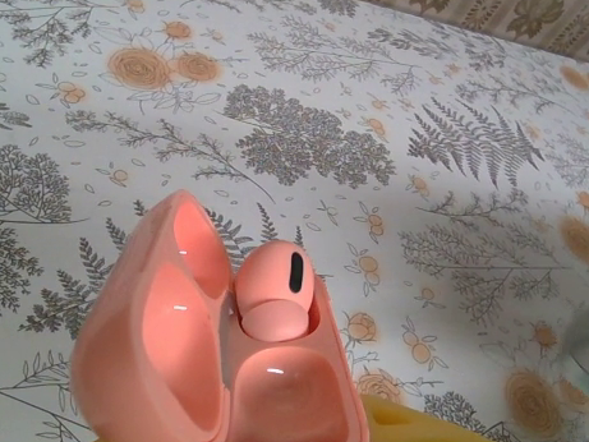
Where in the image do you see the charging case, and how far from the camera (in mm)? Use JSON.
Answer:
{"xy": [295, 434], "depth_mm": 70}

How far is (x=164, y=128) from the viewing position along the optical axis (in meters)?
0.31

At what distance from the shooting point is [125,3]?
1.204 ft

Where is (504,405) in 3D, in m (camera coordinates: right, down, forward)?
(0.123, 0.108, 0.290)

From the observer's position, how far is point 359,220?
1.085 ft

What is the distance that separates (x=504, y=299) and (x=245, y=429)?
310 mm

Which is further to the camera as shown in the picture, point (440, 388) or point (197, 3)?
point (197, 3)

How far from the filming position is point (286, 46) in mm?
411

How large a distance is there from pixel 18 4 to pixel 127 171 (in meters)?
0.15

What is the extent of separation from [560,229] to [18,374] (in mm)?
396

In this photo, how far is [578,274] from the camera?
1.266 ft

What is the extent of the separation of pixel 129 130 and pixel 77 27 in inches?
3.74

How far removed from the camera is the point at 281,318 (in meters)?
0.08

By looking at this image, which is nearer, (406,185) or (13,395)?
(13,395)

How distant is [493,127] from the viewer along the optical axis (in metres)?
0.46

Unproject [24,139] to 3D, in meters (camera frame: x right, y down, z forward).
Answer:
(-0.149, -0.045, 0.270)

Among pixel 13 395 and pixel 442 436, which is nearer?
pixel 442 436

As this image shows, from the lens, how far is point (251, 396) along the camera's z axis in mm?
73
